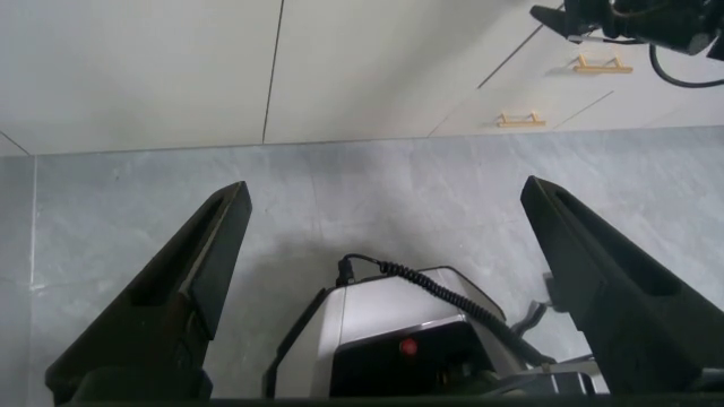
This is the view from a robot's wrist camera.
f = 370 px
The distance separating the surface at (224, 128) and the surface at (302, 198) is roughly 26.5 centimeters.
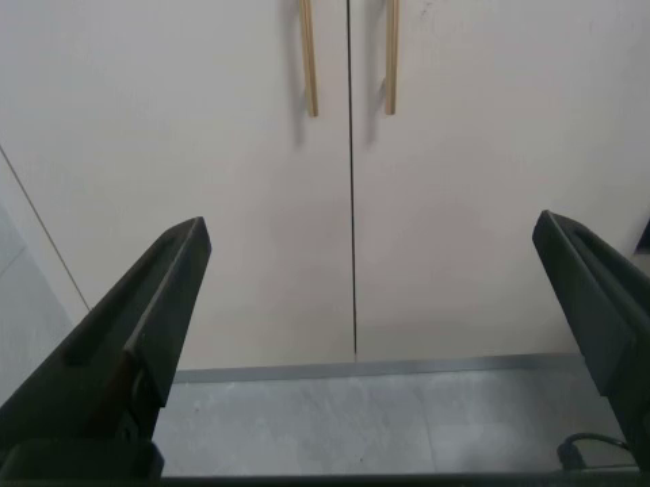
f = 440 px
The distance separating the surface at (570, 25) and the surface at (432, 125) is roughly 16.4 centimeters.
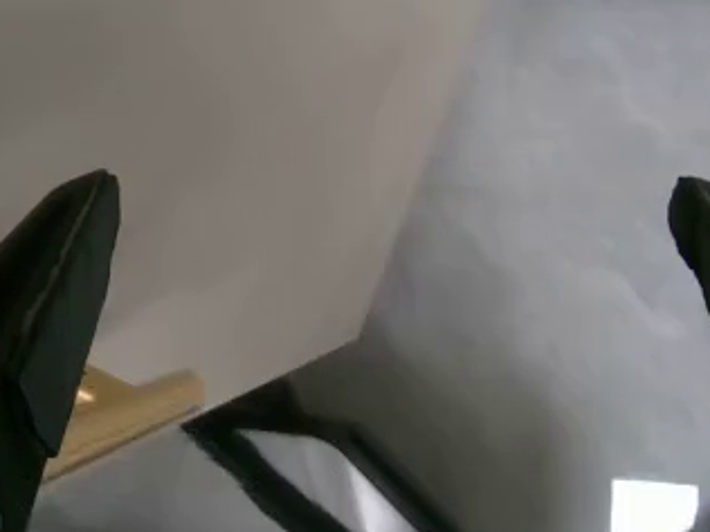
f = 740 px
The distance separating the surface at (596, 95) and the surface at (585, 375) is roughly 28.3 centimeters.
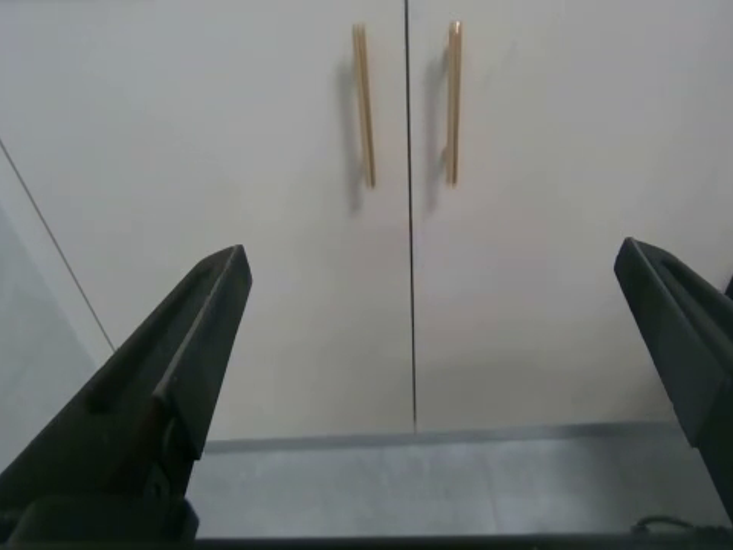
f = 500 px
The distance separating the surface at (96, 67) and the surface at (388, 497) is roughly 71.5 centimeters.
